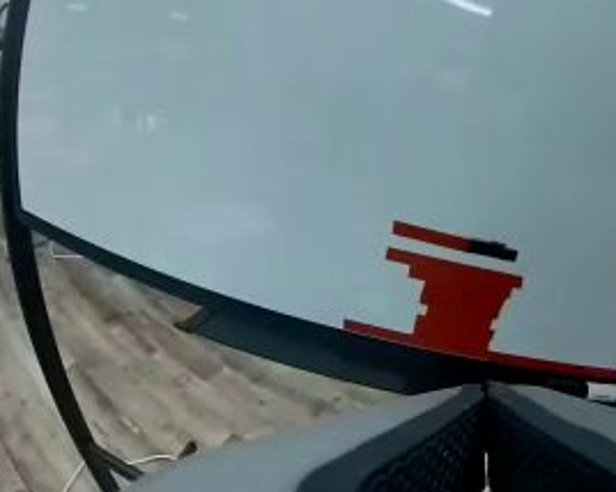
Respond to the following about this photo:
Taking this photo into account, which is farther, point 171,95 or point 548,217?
point 171,95

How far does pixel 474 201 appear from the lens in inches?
8.47

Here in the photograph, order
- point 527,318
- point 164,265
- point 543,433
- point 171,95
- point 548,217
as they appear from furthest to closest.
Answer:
point 164,265 → point 171,95 → point 527,318 → point 548,217 → point 543,433

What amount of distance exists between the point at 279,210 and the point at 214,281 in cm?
9.9

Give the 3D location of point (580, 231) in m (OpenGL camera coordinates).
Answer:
(0.183, 0.007, -0.188)

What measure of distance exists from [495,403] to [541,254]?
167mm

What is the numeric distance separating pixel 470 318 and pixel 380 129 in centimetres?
15.7

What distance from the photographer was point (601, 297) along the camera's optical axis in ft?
0.638

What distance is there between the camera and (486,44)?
17.9cm

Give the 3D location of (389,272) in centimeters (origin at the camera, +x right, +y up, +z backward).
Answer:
(5.9, -2.0, -25.9)

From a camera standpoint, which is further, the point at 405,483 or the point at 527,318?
the point at 527,318

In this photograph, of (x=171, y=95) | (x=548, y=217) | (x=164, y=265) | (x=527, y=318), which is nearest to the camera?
(x=548, y=217)

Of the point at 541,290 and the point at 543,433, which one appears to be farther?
the point at 541,290

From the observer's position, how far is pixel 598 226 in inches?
7.12

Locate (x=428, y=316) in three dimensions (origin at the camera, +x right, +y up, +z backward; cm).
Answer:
(8.9, -5.6, -25.7)

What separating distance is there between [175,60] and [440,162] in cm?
22.9

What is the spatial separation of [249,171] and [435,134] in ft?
0.477

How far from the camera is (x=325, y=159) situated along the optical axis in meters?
0.252

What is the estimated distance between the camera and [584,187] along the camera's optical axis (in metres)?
0.178

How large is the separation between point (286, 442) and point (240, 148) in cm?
23.7

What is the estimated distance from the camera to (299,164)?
0.262 metres

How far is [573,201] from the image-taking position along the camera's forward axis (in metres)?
0.184

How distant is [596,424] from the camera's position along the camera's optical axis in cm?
5.8
